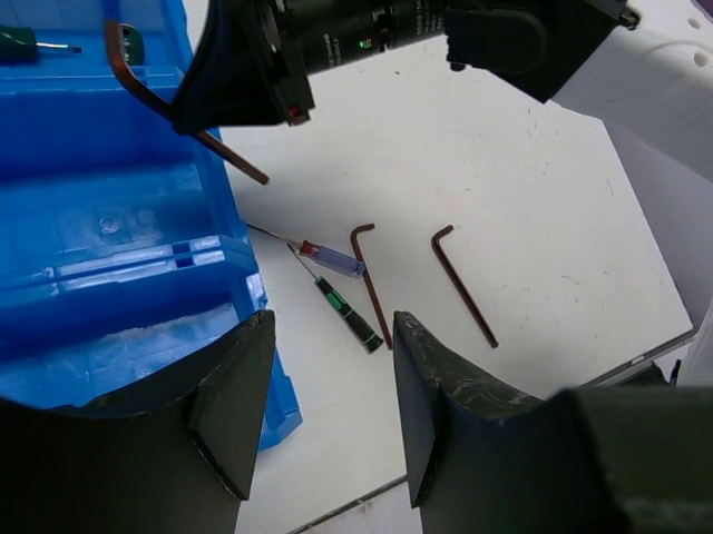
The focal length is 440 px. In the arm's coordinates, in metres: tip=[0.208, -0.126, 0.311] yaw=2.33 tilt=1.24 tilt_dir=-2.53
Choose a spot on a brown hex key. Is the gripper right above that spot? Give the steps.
Brown hex key: pixel (447, 230)
Where the gripper would land: (216, 382)
Offset right in the picture ≈ 0.264 m
Offset up in the picture ≈ 0.196 m
Picture right, in the arm's axes = (cos(yaw), sin(yaw)) = (cos(2.33), sin(2.33)) = (-0.688, 0.725)
Picture up, in the arm's axes = (-sin(yaw), cos(yaw)) = (-0.725, -0.688)
Move = offset right × picture right + offset up × picture up = 0.264 × (-0.688, 0.725) + 0.196 × (-0.725, -0.688) = (-0.324, 0.057) m
Goal = tip + move = (0.208, -0.126) + (-0.324, 0.057) = (-0.116, -0.069) m
Length of the move = √((-0.324)² + 0.057²) = 0.329 m
Lined up (within 0.02 m)? 0.329 ≥ 0.02, so no
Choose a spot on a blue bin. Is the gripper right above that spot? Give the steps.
Blue bin: pixel (129, 266)
Where the gripper would land: (216, 382)
Offset right in the picture ≈ -0.081 m
Offset up in the picture ≈ 0.069 m
Picture right, in the arm's axes = (cos(yaw), sin(yaw)) = (cos(2.33), sin(2.33)) = (-0.688, 0.725)
Picture up, in the arm's axes = (-sin(yaw), cos(yaw)) = (-0.725, -0.688)
Move = offset right × picture right + offset up × picture up = -0.081 × (-0.688, 0.725) + 0.069 × (-0.725, -0.688) = (0.006, -0.106) m
Goal = tip + move = (0.208, -0.126) + (0.006, -0.106) = (0.214, -0.232) m
Length of the move = √(0.006² + (-0.106)²) = 0.106 m
Lined up (within 0.02 m)? 0.106 ≥ 0.02, so no
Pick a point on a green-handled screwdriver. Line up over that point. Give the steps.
Green-handled screwdriver: pixel (358, 325)
Where the gripper would land: (216, 382)
Offset right in the picture ≈ 0.139 m
Offset up in the picture ≈ 0.062 m
Picture right, in the arm's axes = (cos(yaw), sin(yaw)) = (cos(2.33), sin(2.33)) = (-0.688, 0.725)
Picture up, in the arm's axes = (-sin(yaw), cos(yaw)) = (-0.725, -0.688)
Move = offset right × picture right + offset up × picture up = 0.139 × (-0.688, 0.725) + 0.062 × (-0.725, -0.688) = (-0.141, 0.058) m
Goal = tip + move = (0.208, -0.126) + (-0.141, 0.058) = (0.067, -0.068) m
Length of the move = √((-0.141)² + 0.058²) = 0.152 m
Already lined up (within 0.02 m)? 0.152 ≥ 0.02, so no
